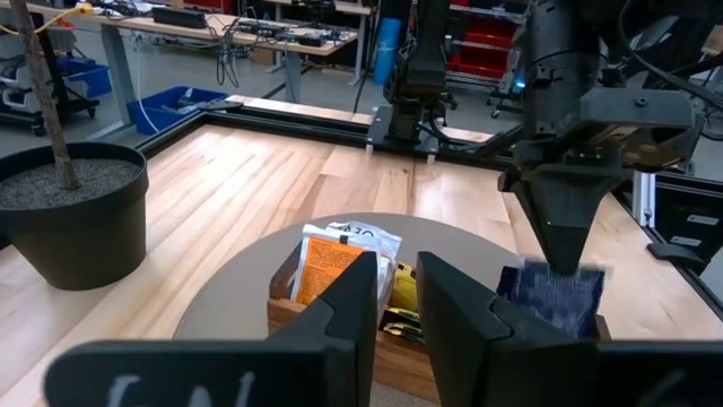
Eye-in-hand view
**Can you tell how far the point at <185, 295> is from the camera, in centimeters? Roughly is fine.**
33 cm

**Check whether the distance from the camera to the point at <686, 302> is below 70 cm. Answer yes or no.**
Yes

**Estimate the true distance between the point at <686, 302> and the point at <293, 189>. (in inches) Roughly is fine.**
19 in

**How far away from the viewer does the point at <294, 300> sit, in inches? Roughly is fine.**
11 in

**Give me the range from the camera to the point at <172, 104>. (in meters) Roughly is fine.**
2.69 m

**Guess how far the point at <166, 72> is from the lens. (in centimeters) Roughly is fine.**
333 cm

